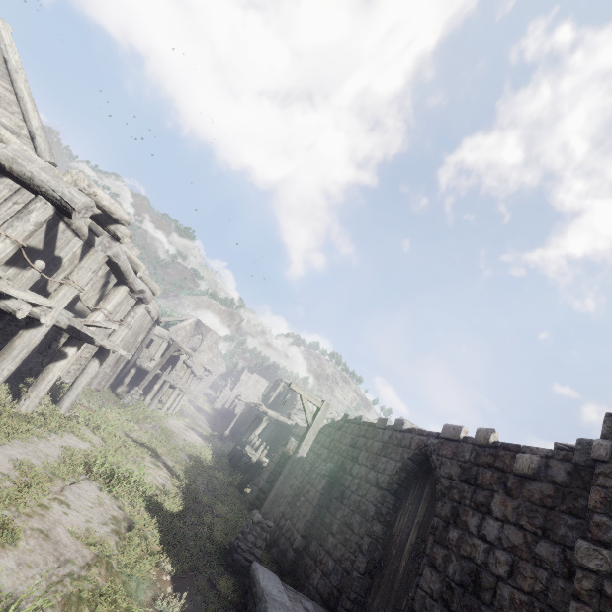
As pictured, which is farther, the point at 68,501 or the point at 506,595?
the point at 68,501

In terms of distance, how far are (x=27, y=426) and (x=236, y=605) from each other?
6134mm

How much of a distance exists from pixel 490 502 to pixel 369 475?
13.3ft

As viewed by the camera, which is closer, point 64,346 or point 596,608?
point 596,608

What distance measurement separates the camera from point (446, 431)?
7.81 meters

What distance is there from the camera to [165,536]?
7139mm

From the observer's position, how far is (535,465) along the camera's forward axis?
5.65 meters

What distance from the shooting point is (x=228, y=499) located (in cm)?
1385

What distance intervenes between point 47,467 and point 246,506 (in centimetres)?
1084

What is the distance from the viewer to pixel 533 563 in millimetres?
4892

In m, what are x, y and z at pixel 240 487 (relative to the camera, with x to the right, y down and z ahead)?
(-3.52, 9.76, 17.07)

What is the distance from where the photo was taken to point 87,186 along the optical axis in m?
6.57

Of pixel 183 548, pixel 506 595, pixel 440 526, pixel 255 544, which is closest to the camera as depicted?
pixel 506 595

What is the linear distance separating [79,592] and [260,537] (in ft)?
17.0

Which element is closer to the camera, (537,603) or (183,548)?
(537,603)

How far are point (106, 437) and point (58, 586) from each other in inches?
273

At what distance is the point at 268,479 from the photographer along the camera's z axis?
49.5 feet

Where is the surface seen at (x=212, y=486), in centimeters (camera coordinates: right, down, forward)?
(-419, 805, 1415)

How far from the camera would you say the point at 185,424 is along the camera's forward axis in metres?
30.3

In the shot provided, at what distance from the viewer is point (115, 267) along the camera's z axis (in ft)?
29.6

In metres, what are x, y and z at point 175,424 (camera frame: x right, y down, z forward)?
(-10.19, 9.23, 24.68)

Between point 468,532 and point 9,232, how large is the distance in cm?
998

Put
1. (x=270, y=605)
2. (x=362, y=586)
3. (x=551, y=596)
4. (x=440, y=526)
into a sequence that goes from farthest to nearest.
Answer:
(x=362, y=586) > (x=440, y=526) > (x=270, y=605) > (x=551, y=596)
